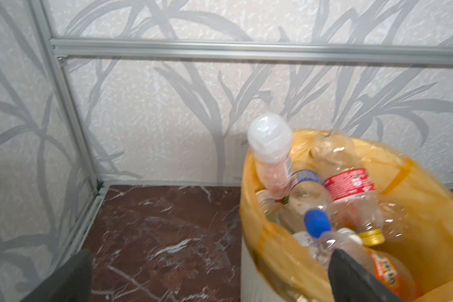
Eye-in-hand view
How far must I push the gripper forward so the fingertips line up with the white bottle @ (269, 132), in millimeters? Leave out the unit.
196
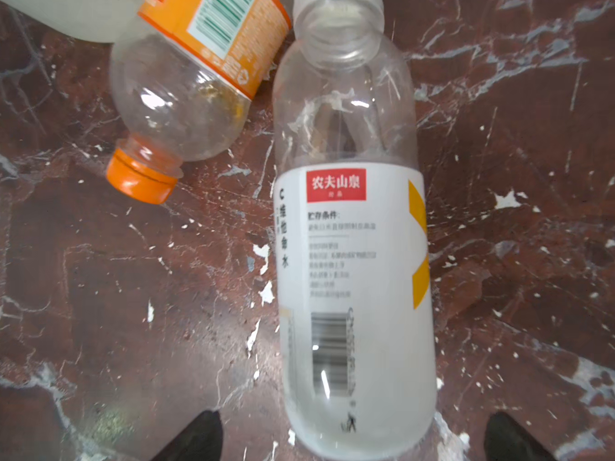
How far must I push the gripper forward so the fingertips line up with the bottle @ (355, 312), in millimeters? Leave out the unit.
24
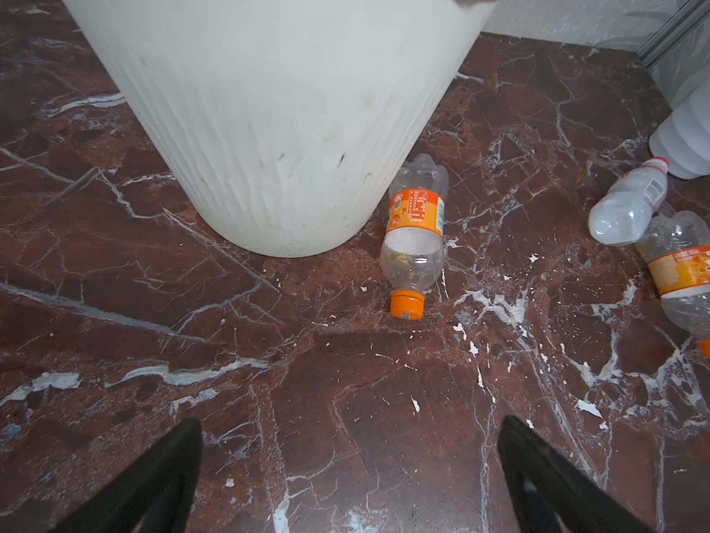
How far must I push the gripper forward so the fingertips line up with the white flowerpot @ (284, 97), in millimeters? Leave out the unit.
79
